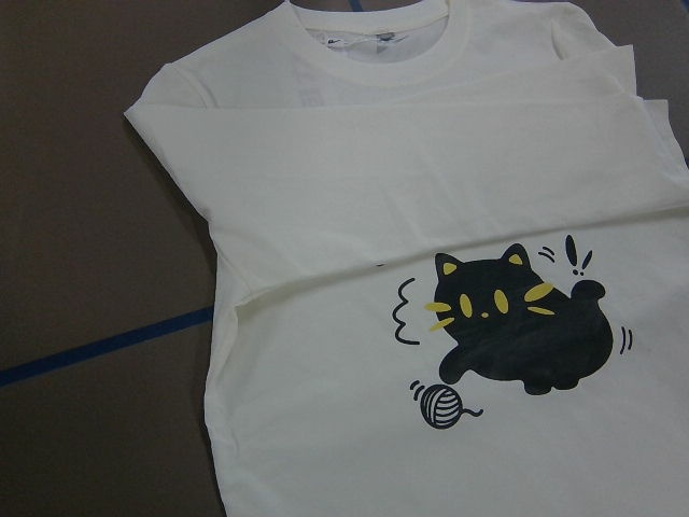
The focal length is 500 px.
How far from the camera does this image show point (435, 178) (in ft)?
1.406

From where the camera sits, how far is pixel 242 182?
15.71 inches

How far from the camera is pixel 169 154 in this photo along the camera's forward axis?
15.61 inches

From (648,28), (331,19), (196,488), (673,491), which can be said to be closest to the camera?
(196,488)

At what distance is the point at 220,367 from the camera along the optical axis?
13.52 inches

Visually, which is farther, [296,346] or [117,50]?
[117,50]

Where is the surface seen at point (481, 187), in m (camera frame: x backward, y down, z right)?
(-0.433, -0.064, 0.118)

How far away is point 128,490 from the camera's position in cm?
31.2

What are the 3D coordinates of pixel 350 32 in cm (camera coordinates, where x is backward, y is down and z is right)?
(-47.2, -21.6, 0.5)

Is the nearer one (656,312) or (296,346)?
(296,346)

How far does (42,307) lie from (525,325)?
1.166 ft

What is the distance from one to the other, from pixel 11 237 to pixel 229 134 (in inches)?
6.97

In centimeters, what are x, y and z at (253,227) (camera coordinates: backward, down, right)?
(-38.5, -2.6, -7.0)

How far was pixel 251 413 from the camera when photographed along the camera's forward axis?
1.113 feet

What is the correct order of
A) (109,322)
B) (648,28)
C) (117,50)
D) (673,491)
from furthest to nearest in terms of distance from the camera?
(648,28) → (117,50) → (673,491) → (109,322)

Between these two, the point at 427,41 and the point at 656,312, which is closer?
the point at 656,312

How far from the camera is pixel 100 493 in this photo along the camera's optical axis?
309mm

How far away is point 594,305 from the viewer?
1.364 feet

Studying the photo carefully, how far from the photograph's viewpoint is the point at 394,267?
1.293ft

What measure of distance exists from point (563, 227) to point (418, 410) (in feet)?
0.683

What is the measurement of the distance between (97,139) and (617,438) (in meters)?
0.461

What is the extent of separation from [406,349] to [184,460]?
0.170 m

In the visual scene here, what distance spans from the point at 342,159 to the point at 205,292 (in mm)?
158
